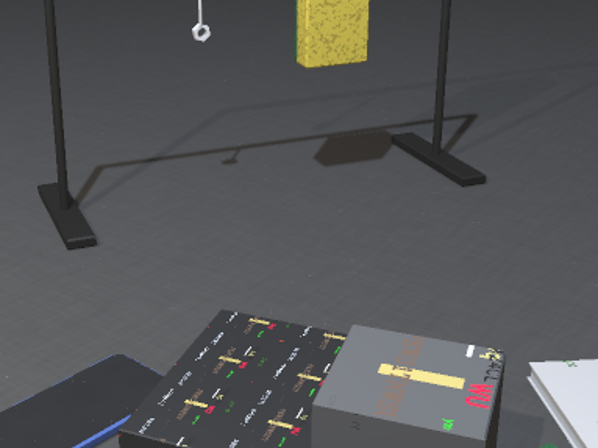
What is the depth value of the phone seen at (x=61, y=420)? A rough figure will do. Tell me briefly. Measured from the camera, the phone seen at (x=61, y=420) is 71 cm away.
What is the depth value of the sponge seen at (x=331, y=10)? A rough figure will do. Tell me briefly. Measured from the camera, the sponge seen at (x=331, y=10) is 105 cm away.
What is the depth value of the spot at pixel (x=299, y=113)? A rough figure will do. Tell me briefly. Measured from the camera, the spot at pixel (x=299, y=113) is 139 cm away.
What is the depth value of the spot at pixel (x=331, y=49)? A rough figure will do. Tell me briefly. Measured from the camera, the spot at pixel (x=331, y=49) is 107 cm away.
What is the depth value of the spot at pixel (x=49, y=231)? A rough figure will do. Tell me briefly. Measured from the camera, the spot at pixel (x=49, y=231) is 102 cm away.
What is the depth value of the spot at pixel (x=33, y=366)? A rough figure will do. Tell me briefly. Measured from the camera, the spot at pixel (x=33, y=366) is 78 cm away.
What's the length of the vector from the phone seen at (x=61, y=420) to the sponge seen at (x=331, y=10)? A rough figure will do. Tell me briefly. distance from the phone seen at (x=61, y=420) to the sponge seen at (x=331, y=10) is roughly 54 cm
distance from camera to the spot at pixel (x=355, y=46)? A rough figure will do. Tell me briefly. Seen from the camera, the spot at pixel (x=355, y=46) lies at a depth of 108 cm.
